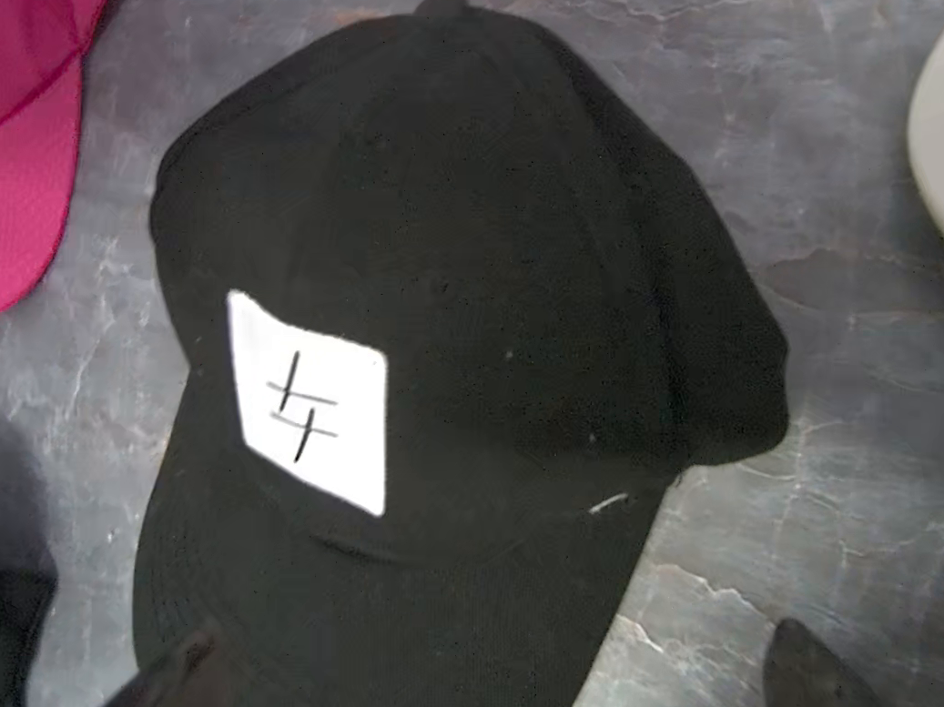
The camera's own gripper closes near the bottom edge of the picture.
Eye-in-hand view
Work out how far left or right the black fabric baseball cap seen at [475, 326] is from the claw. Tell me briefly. Just about 0.4 cm left.
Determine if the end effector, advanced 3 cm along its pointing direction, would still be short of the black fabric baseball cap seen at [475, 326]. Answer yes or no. yes
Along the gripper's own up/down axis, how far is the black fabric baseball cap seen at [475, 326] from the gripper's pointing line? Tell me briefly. Around 2.7 cm up, I think.
